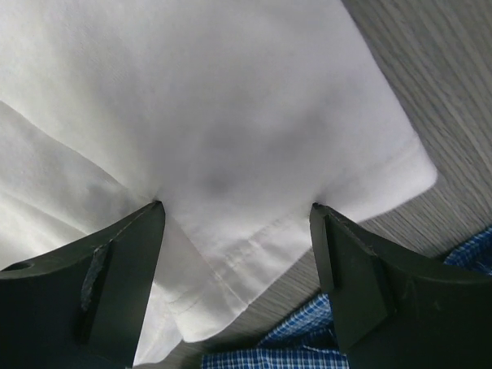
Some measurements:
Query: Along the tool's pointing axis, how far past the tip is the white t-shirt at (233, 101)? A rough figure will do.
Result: ~1 inch
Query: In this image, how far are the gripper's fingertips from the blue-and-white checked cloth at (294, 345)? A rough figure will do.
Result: ~5 inches
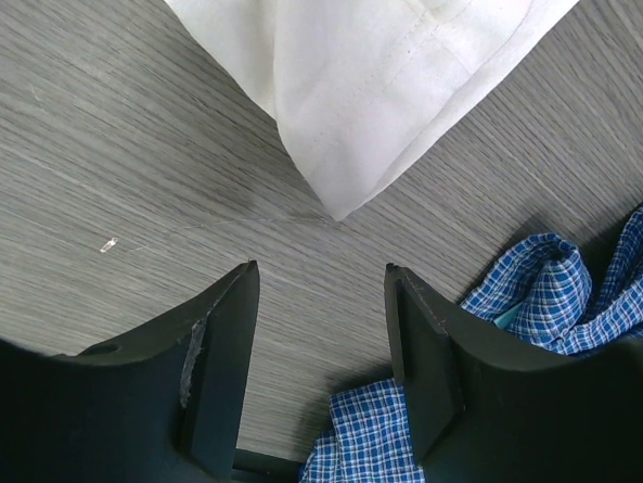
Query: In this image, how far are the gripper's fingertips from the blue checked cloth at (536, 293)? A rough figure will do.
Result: ~4 inches
